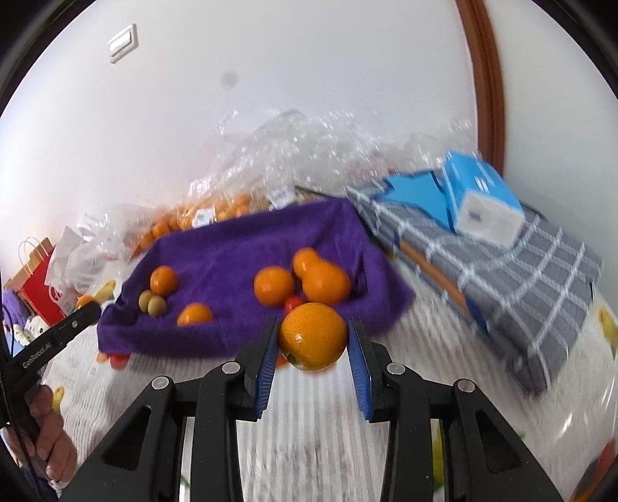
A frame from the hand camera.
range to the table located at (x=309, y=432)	14 centimeters.
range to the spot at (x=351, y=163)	42 centimeters.
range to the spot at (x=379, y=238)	29 centimeters.
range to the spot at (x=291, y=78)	37 centimeters.
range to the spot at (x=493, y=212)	20 centimeters.
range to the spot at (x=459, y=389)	6 centimeters.
